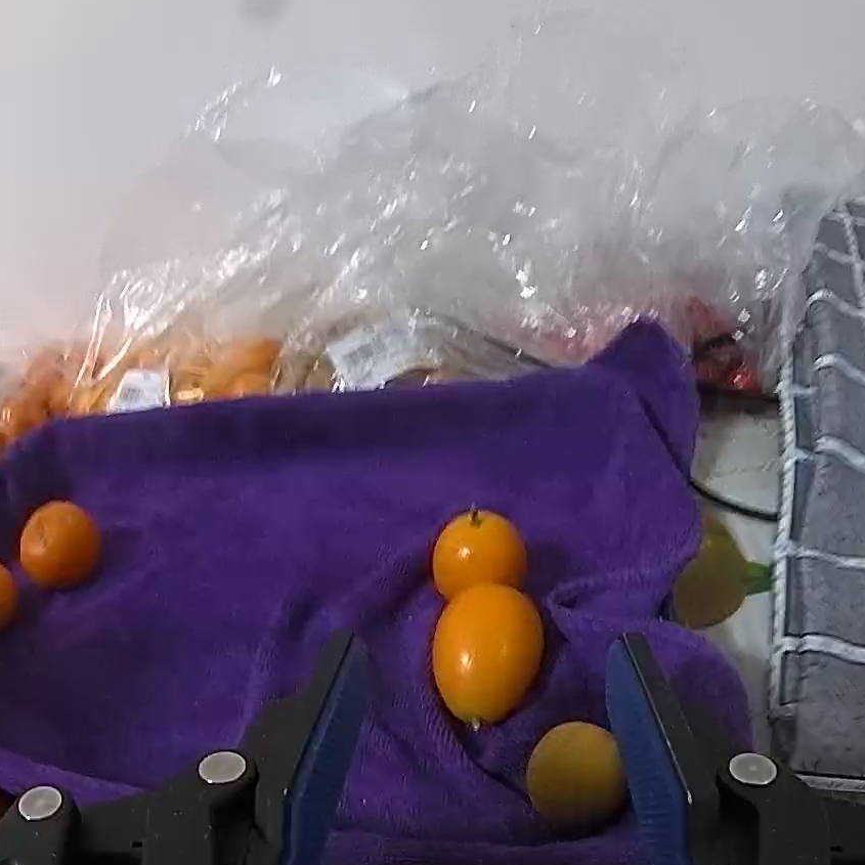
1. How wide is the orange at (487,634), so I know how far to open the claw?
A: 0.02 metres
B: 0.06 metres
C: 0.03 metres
C
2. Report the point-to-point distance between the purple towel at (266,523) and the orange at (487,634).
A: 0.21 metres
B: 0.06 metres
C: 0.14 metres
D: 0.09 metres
C
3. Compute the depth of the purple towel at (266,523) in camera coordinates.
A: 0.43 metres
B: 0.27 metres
B
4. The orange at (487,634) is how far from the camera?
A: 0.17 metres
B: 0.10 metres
A
